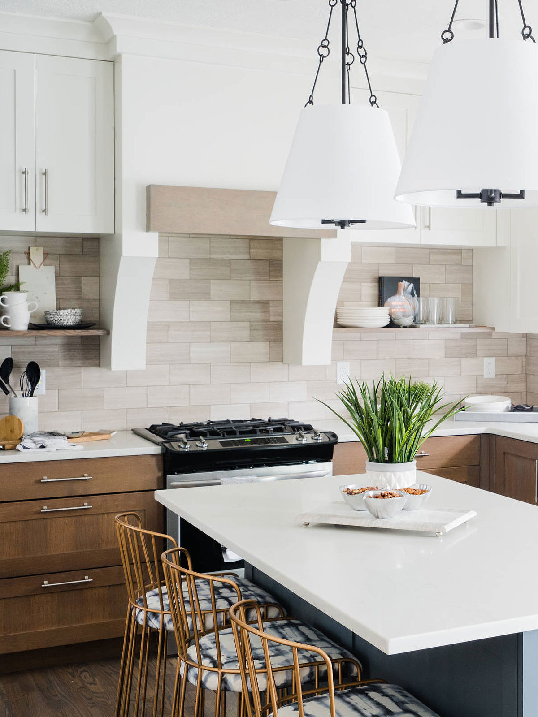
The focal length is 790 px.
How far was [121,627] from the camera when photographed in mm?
3447

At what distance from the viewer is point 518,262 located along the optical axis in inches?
173

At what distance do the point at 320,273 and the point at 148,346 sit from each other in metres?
0.95

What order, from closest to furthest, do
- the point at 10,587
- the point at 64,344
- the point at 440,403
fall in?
the point at 10,587
the point at 64,344
the point at 440,403

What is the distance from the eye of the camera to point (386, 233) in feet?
13.6

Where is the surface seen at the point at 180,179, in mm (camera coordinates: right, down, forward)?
(-410, -824, 3627)

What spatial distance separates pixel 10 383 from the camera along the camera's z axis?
3.77 metres

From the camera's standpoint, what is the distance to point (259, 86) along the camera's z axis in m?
3.75

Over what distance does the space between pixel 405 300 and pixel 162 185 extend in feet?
5.21

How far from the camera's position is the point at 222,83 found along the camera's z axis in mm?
3682

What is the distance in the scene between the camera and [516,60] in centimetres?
148

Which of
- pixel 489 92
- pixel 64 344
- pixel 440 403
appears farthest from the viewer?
pixel 440 403

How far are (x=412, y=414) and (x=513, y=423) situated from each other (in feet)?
7.16

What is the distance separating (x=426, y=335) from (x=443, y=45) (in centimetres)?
315

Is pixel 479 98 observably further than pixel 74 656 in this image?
No

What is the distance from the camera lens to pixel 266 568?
1.80m

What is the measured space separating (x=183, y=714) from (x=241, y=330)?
238cm

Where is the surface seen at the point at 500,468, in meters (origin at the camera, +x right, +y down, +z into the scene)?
(1.18, 0.56, 4.04)

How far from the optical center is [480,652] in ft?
5.52

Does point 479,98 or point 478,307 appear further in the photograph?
point 478,307

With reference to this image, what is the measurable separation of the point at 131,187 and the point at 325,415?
1651mm

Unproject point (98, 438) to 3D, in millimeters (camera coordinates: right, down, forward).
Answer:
(-778, 368, 3602)

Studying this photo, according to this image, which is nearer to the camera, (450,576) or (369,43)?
(450,576)
